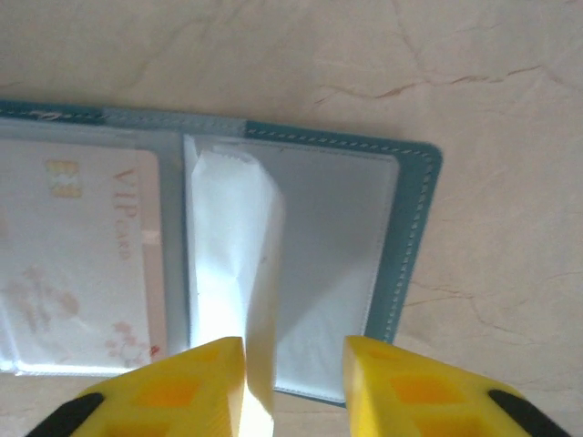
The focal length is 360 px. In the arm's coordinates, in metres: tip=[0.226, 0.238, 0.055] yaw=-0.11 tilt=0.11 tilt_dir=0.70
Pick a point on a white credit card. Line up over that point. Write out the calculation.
White credit card: at (82, 278)
Spot straight below the gripper: (284, 283)
Offset right in the image ≈ -0.068 m
Offset up in the image ≈ 0.006 m
Image right, in the arm's axes = (cos(yaw), sin(yaw)) = (cos(-0.11), sin(-0.11)) = (0.994, -0.110)
Image up, in the arm's axes = (-sin(yaw), cos(yaw)) = (0.110, 0.994)
Move = offset right × image right + offset up × image up = -0.068 × (0.994, -0.110) + 0.006 × (0.110, 0.994) = (-0.067, 0.013) m
Target = tip + move = (0.226, 0.238) + (-0.067, 0.013) = (0.159, 0.251) m
Distance to move = √((-0.067)² + 0.013²) = 0.068 m
Already lined up (within 0.02 m)? 0.068 ≥ 0.02, so no
